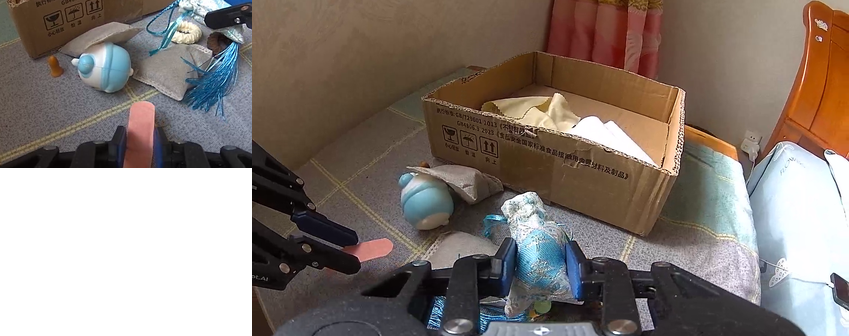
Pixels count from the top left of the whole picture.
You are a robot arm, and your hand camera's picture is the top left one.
How far back from the lens is the pouch at (x=200, y=8)? A rough figure will do.

About 21 cm.

Does the width of the blue-and-white toy at (x=105, y=69) exceed 7 cm? (Y/N)

N.

Give me the direct distance from the box at (x=112, y=8) to the grey sachet at (x=170, y=69). A rough figure will do.

About 10 cm.

So which is further, the small orange nub at (x=55, y=66) or the blue-and-white toy at (x=105, y=69)?

The small orange nub.

From this vantage point, how far off is the box at (x=112, y=8)? A rough figure will do.

About 26 cm.

